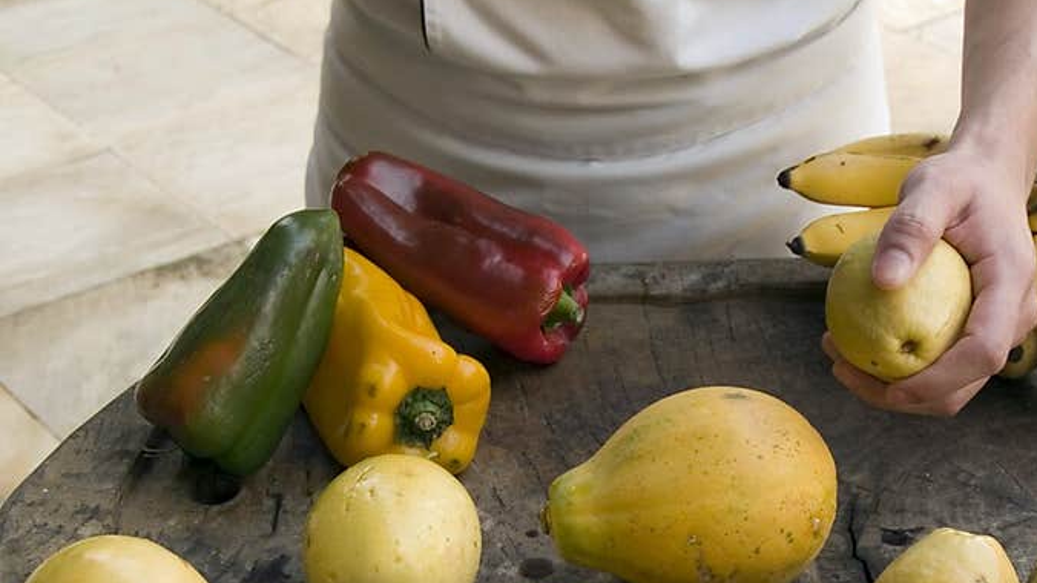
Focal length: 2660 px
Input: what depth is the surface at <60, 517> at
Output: The surface at <60, 517> sits about 1.32 m away.
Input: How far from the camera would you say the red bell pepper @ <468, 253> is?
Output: I'd estimate 1.44 m.
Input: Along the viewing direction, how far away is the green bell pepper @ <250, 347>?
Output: Its depth is about 1.33 m.
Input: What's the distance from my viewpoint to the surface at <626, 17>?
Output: I'd say 1.48 m.
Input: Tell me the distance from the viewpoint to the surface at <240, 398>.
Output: About 1.33 m from the camera.
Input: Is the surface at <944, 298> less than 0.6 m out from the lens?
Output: No
